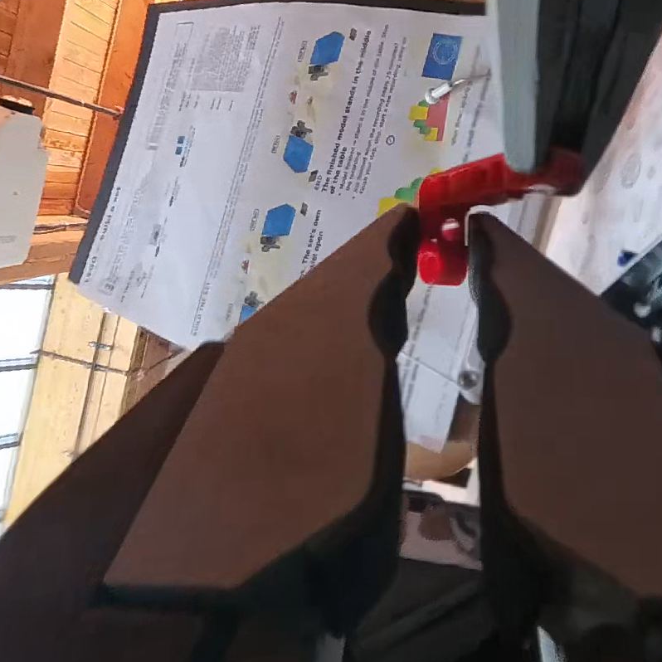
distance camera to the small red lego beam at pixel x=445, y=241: 5 inches
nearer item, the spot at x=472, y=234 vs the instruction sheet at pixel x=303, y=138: The spot at x=472, y=234
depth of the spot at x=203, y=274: 22 inches
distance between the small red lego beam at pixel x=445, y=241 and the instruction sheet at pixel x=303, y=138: 15 inches
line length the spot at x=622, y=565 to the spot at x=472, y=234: 3 inches
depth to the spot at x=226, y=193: 21 inches
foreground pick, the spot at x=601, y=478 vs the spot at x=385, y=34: The spot at x=601, y=478
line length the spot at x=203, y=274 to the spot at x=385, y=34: 9 inches
